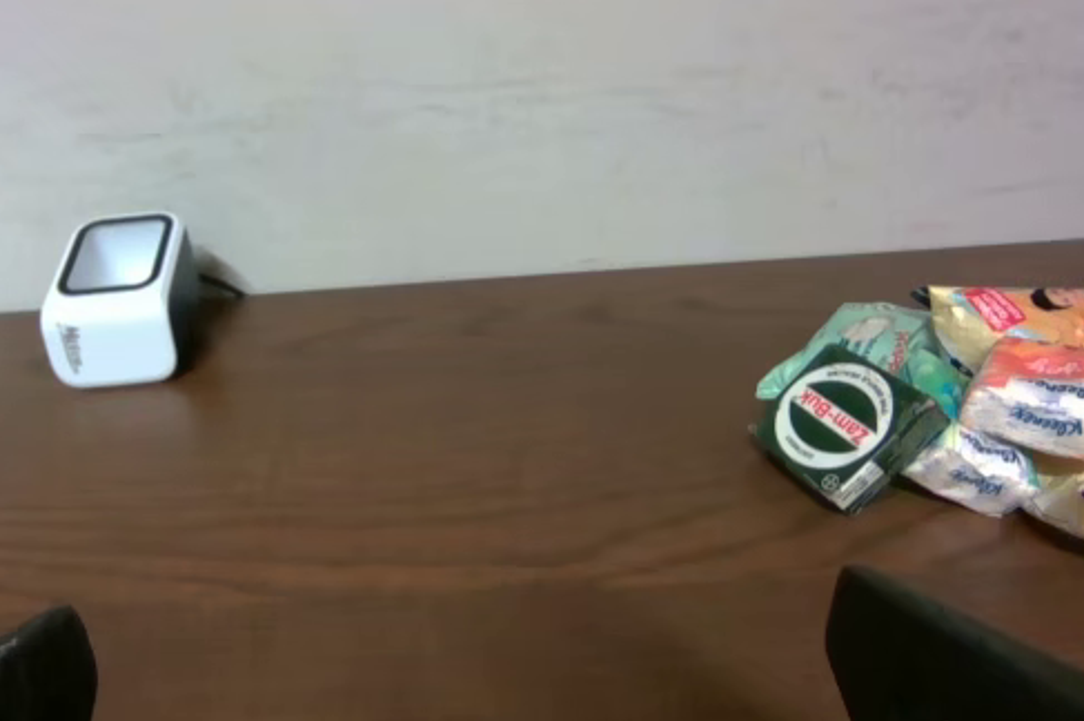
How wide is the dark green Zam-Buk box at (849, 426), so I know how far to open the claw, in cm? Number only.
6.2
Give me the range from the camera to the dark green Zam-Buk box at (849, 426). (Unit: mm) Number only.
336
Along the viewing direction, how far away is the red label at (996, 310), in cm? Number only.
36.8
